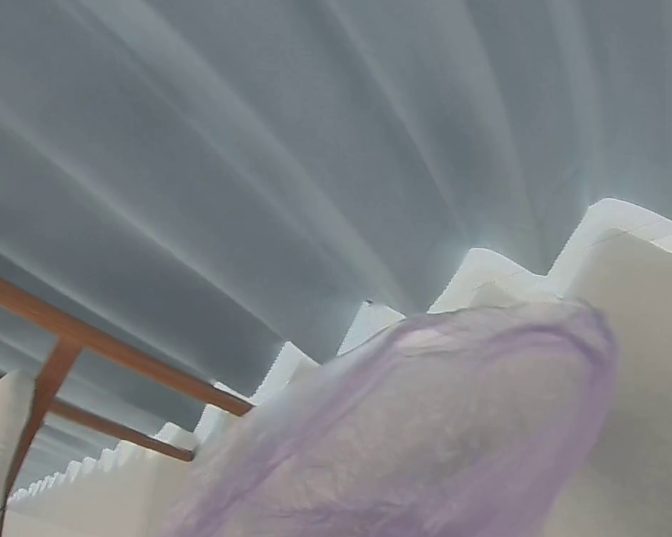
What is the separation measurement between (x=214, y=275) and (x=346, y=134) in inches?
10.13

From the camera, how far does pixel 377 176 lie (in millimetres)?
470

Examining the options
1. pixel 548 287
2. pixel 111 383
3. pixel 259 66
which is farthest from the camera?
pixel 111 383

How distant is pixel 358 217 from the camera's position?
47.8 centimetres

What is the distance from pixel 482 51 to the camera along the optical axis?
34.5 cm

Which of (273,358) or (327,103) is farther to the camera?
(273,358)

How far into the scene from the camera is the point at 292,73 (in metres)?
0.39

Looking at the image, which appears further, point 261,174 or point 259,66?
point 261,174

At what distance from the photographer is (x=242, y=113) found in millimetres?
385

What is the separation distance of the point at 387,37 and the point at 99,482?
4.201 feet

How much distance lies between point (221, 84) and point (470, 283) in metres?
0.45

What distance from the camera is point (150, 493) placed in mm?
718

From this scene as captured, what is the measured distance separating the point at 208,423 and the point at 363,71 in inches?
27.04

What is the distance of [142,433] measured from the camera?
76.1 centimetres

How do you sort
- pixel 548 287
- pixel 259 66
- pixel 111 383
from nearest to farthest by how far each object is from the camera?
pixel 259 66
pixel 548 287
pixel 111 383

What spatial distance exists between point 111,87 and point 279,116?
0.658 ft

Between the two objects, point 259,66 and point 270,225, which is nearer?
point 259,66

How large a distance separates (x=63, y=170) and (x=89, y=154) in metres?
0.03

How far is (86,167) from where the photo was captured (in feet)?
1.33

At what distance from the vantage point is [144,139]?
435 millimetres

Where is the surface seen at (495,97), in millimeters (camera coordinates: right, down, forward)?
(156, -184, 364)

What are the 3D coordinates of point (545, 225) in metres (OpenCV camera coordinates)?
(0.277, -0.071, 0.465)

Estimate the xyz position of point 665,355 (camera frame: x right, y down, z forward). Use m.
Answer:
(0.394, 0.078, 0.337)
